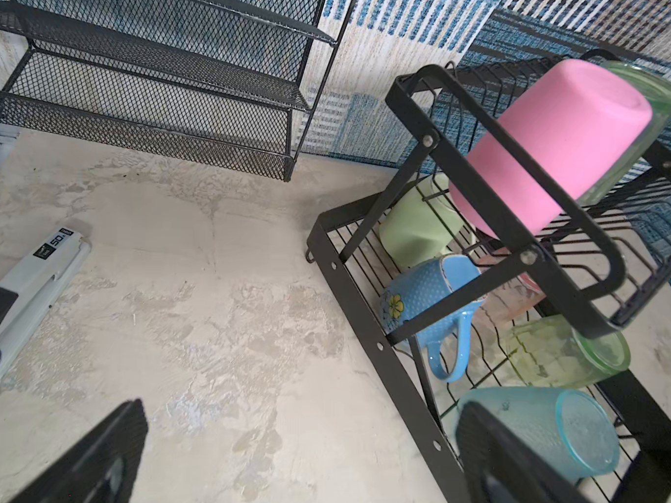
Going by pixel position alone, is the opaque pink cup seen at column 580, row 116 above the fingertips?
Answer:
yes
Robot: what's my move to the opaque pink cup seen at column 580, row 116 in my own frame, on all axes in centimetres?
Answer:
right 16.2 cm, up 5.9 cm, forward 13.6 cm
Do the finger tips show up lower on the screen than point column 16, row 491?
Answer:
no
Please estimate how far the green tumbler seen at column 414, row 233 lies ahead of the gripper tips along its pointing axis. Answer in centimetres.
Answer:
30.9 cm
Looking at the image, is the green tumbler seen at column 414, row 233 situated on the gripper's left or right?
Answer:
right
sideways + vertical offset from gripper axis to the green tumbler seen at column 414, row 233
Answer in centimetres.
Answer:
right 14.1 cm, down 9.8 cm
